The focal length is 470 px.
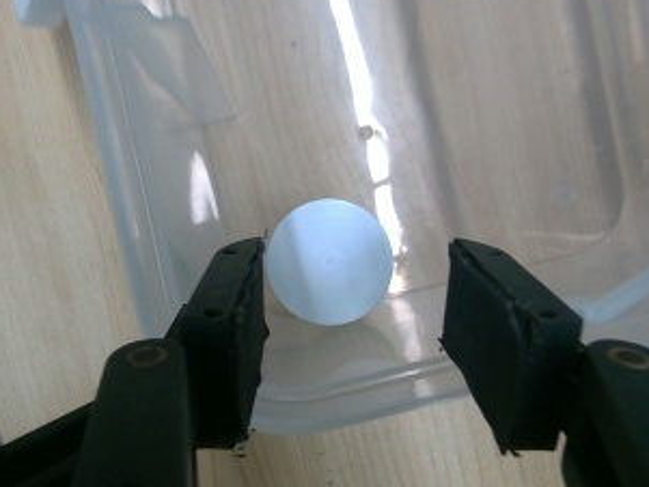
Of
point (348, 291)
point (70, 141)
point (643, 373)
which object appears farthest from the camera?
point (70, 141)

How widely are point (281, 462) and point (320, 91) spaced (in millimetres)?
166

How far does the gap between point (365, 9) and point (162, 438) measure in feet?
0.665

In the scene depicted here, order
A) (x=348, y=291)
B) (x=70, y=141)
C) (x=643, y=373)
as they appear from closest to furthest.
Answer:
1. (x=643, y=373)
2. (x=348, y=291)
3. (x=70, y=141)

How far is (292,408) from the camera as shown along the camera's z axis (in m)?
0.207

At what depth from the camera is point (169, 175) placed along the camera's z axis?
204 mm

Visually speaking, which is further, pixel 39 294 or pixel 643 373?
pixel 39 294

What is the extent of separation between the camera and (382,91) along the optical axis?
0.209 metres

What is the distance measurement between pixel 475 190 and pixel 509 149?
0.024 metres

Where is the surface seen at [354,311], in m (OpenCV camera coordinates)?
(0.009, 0.021, 0.144)

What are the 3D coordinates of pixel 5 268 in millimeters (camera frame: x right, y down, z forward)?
(-140, 11, 202)

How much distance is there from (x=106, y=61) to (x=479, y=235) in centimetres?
18.2

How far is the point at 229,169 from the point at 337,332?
0.088 metres

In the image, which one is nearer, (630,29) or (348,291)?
(348,291)

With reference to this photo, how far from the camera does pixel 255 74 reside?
20.6 cm

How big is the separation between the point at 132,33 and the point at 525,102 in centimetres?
17.7

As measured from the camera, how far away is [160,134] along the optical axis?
20.4 centimetres

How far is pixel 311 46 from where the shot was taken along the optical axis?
0.678 feet

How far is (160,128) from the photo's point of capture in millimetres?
204

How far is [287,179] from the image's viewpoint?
20.7 centimetres

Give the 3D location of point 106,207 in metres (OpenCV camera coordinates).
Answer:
(-0.096, -0.016, 0.203)

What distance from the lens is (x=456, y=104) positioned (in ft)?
0.690
